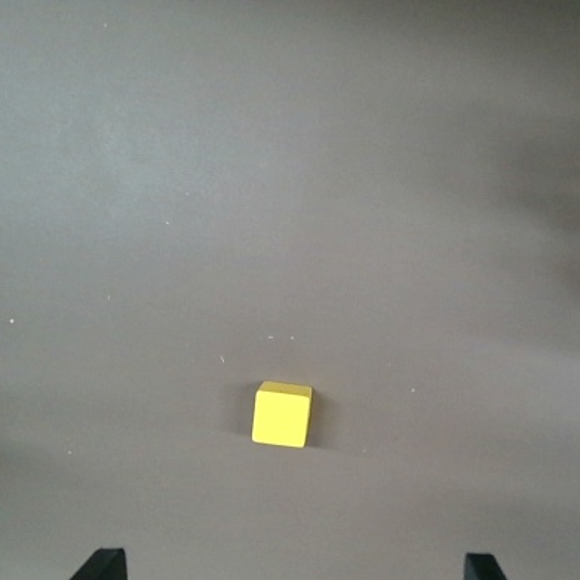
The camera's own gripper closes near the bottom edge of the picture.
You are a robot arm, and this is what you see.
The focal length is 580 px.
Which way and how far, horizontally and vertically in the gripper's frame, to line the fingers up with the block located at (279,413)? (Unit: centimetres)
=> Shift 4.1cm left and 3.4cm down.
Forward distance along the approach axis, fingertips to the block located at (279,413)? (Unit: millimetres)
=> About 371mm.
